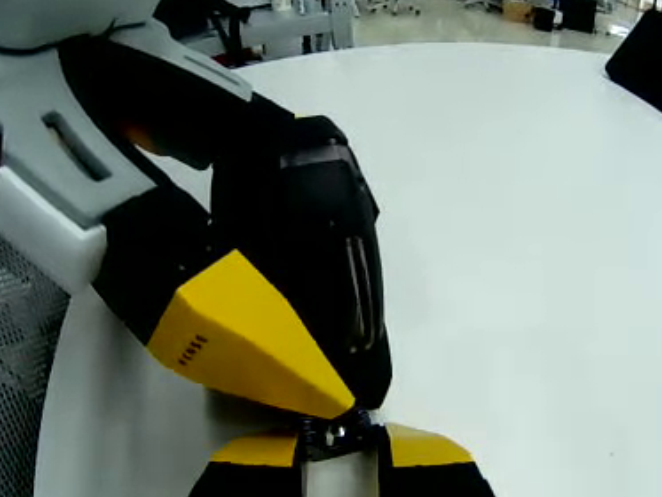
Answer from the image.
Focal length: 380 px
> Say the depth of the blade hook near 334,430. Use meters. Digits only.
0.115
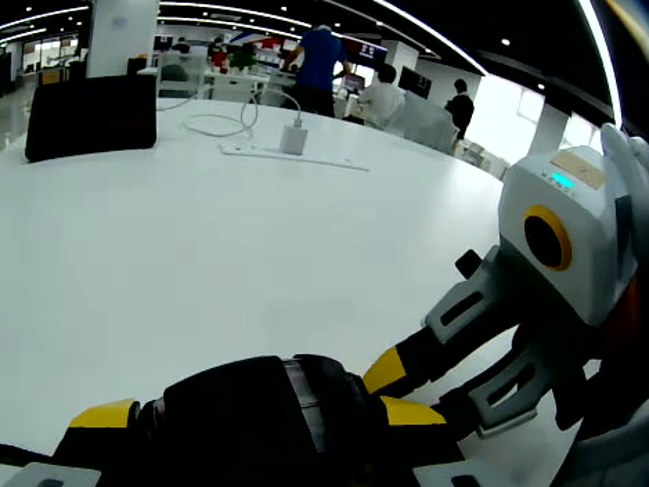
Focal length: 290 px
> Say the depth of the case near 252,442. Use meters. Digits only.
0.058
